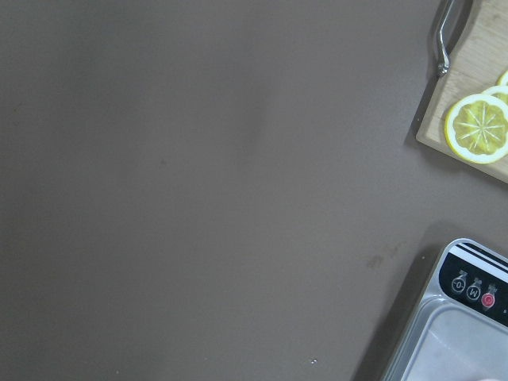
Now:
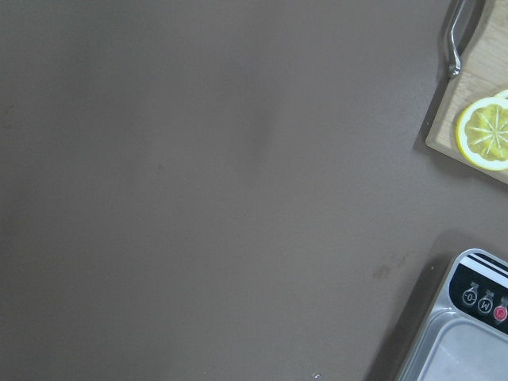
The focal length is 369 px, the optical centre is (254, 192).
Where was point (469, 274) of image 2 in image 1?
[458, 262]
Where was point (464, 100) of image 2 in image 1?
[453, 97]
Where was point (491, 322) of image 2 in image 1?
[479, 308]
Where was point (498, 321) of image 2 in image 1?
[486, 308]
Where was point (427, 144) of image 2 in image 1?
[417, 138]
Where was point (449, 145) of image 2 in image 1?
[438, 140]
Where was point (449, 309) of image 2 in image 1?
[439, 296]
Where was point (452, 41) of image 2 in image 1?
[441, 41]
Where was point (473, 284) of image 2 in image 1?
[462, 272]
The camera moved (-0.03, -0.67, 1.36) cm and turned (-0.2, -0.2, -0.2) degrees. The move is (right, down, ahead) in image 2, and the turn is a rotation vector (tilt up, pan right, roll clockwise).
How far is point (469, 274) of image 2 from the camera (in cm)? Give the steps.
Same point in image 1: (458, 262)
Lens distortion: small
With the camera's turn undone = (458, 262) rotated by (0.2, 0.2, 0.2) degrees = (459, 262)
Disparity in y = 262 − 274 = -12 px
Pixels from centre = 262 − 192 = 70 px
Depth = (focal length × move down − pixels from centre × move ahead) ÷ disparity = (369 × (-0.67) − 70 × 1.36) ÷ (-12) = (-247.23 − 95.2) ÷ (-12) = -342.43 ÷ (-12) = 28.5 cm
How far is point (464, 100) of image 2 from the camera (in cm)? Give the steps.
Same point in image 1: (453, 97)
Lens distortion: small
With the camera's turn undone = (453, 97) rotated by (0.2, 0.2, 0.2) degrees = (455, 96)
Disparity in x = 455 − 464 = -9 px, too small to triangulate
Depth by eye ≈ 29.9 cm
